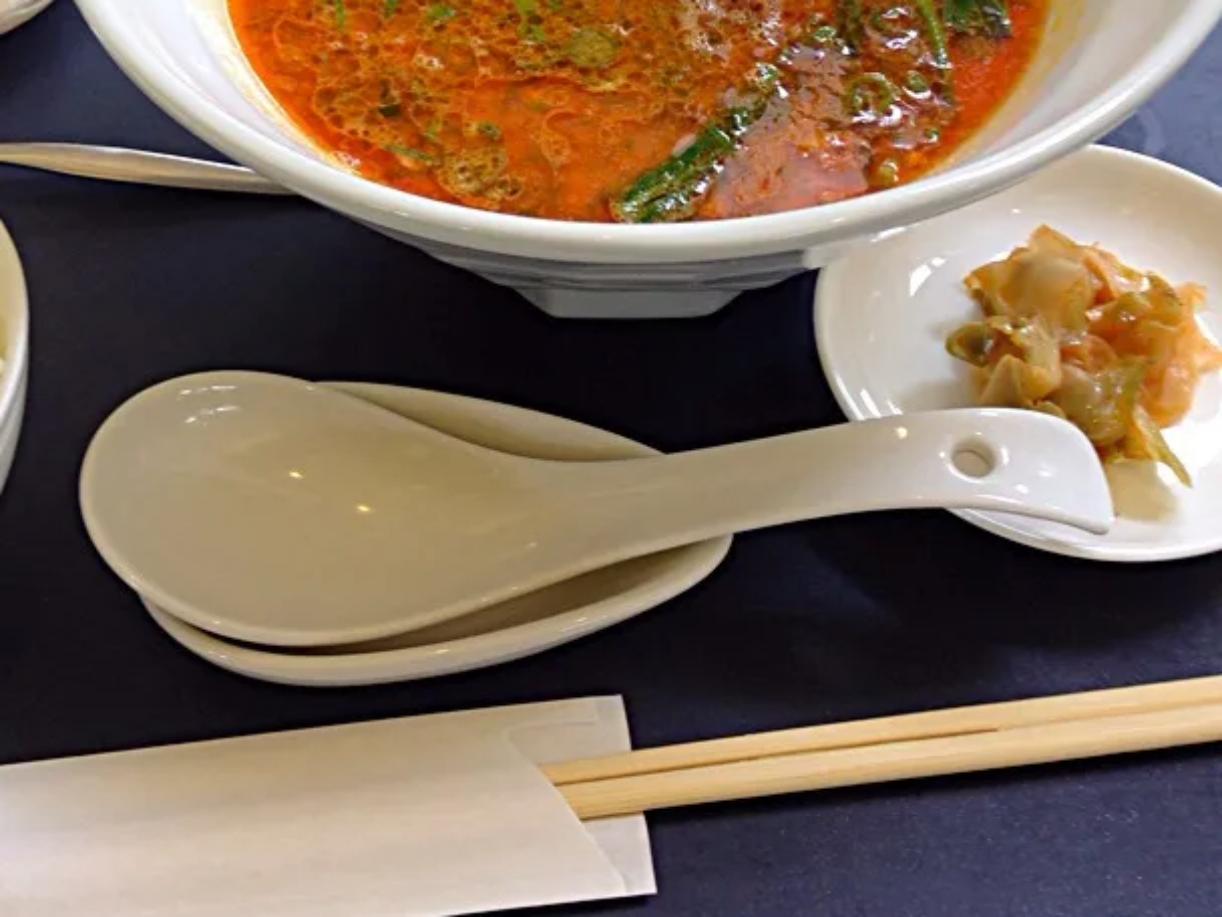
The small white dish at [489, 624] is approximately 5.4 cm in width.
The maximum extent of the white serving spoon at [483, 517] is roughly 19.0 cm.
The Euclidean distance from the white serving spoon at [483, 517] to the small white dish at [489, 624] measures 2.0 cm.
